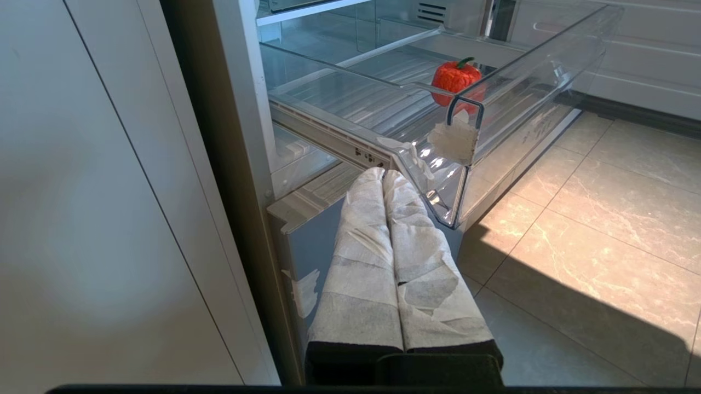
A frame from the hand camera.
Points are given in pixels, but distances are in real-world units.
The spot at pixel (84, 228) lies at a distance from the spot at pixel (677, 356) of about one hundred fifty-seven centimetres.
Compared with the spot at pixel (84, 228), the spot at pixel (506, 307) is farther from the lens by ninety-five centimetres.
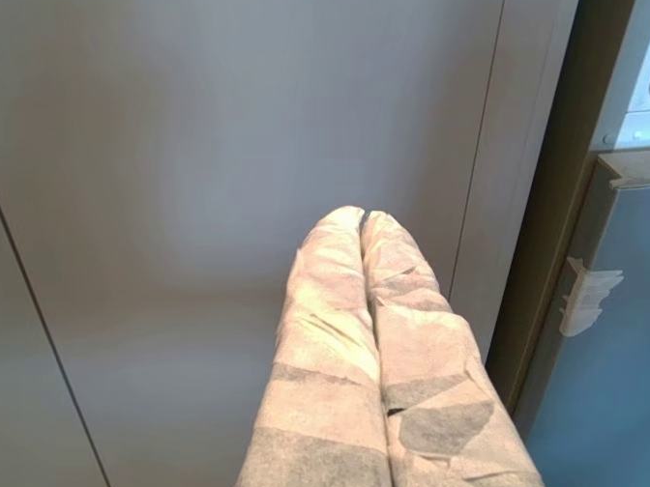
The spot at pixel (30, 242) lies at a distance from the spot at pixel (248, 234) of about twenty-one centimetres.
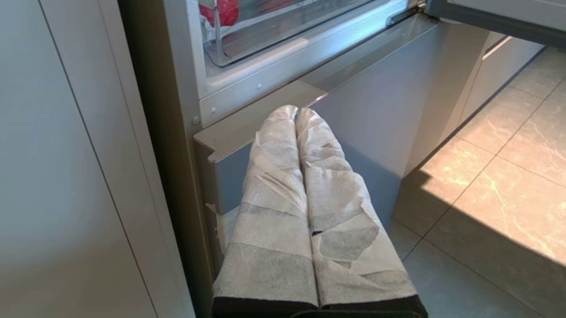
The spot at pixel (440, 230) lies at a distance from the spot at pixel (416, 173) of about twenty-seven centimetres.
